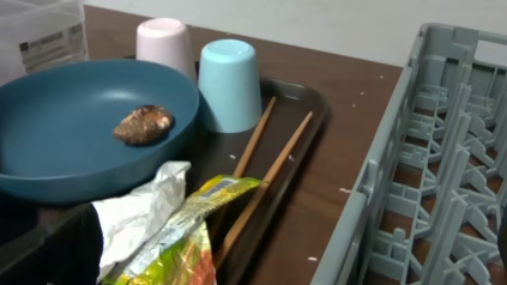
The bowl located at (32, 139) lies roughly 0.385 m from the fingertips.
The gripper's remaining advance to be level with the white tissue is 0.134 m.
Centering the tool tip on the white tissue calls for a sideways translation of 0.116 m to the left.
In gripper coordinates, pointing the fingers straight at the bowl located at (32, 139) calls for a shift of 0.264 m to the left and 0.125 m down.
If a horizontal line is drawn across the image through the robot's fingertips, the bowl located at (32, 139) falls above it.
